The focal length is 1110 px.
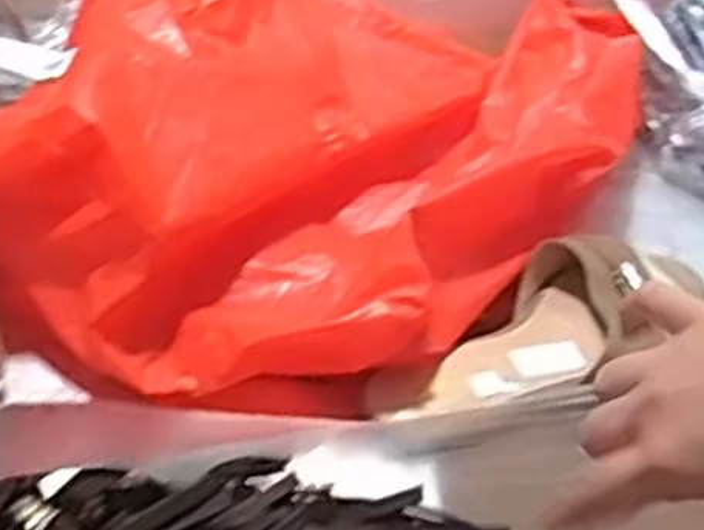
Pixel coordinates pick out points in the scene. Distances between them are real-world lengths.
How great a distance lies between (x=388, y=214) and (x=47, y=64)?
248 millimetres

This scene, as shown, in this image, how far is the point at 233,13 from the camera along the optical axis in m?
0.705

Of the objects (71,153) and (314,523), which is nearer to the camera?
(314,523)

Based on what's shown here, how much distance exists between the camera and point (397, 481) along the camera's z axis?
583 millimetres

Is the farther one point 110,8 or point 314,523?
point 110,8

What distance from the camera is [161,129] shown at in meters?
0.600

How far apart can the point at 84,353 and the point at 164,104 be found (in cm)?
13.9

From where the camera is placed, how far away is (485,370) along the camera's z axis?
1.999 ft

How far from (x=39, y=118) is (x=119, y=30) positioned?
9.8cm

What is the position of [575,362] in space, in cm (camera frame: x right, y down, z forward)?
(12.5, 5.4, 62.0)

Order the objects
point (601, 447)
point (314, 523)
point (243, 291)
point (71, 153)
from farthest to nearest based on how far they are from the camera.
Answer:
1. point (243, 291)
2. point (71, 153)
3. point (314, 523)
4. point (601, 447)

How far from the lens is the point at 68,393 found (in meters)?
0.595

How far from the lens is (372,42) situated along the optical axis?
791 mm

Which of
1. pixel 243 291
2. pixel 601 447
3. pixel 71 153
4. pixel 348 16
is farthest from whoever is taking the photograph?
pixel 348 16

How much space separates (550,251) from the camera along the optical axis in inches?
25.77

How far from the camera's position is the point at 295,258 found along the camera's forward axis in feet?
2.130

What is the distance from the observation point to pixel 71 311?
0.588 meters

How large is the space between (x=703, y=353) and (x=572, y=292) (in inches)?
9.95

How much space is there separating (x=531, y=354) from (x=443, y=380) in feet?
0.185

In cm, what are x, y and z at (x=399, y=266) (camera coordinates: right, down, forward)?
(2.5, 0.0, 58.1)

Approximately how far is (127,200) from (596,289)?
27.5 centimetres

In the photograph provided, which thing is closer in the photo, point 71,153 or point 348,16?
point 71,153

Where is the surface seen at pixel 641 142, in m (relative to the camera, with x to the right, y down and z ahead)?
(0.218, -0.092, 0.823)
